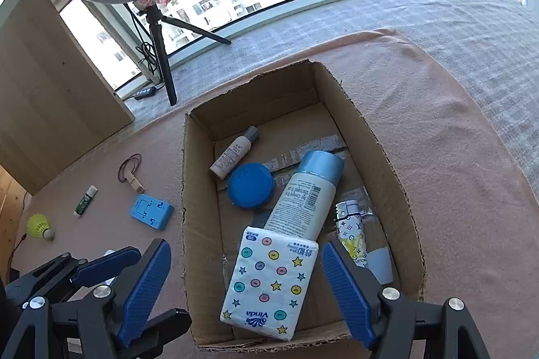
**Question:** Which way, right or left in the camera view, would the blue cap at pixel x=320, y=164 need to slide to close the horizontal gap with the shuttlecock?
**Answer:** left

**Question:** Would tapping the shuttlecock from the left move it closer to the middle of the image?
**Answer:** yes

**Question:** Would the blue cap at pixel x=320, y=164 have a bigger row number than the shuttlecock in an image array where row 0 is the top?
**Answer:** no

